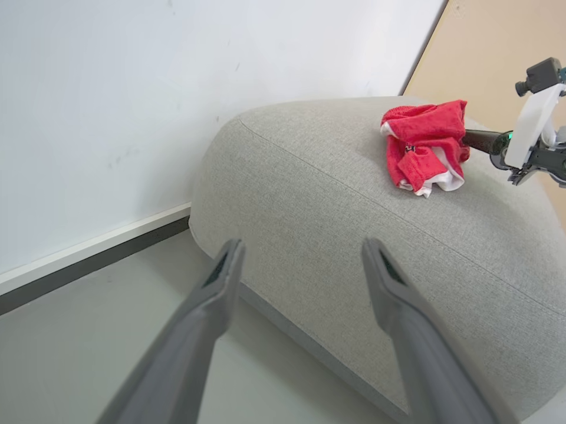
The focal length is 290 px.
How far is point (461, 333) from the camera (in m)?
0.294
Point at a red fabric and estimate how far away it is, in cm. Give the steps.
Position in the image: (427, 127)
Opposite edges: (387, 151), (461, 143)
Size in the image = √((461 - 387)² + (151 - 143)²) = 74 px
Real size ≈ 8.9 cm
Depth = focal length × real size / size in the image = 290 × 8.9 / 74 = 34.9 cm
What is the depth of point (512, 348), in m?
0.279
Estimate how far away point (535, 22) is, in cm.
100.5
